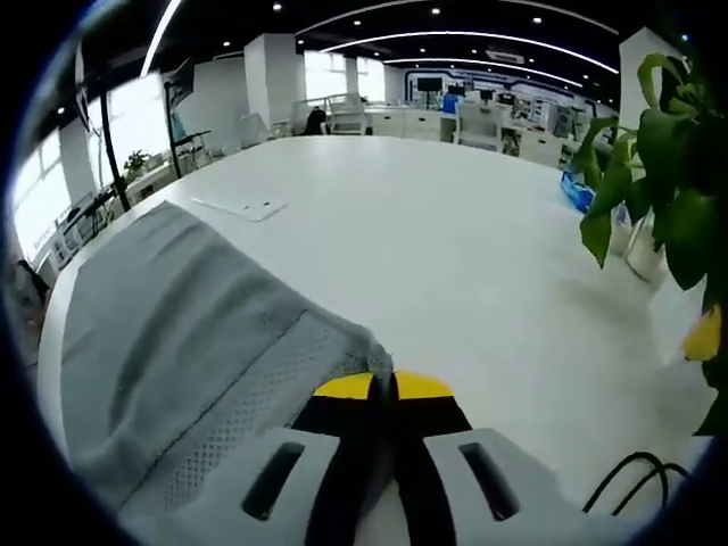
Depth ordering question: the spot at pixel (x=241, y=290) in front of the spot at pixel (x=357, y=77) relative to the camera?

yes

Can you tell how far the spot at pixel (x=373, y=131) is from the camera? Measure in m.

2.40 m

Range to the spot at pixel (x=334, y=292)? Measure in m.

0.18 m

Checking: how far is the spot at pixel (x=236, y=116) from my camera right now? Measure in m.

3.48 m

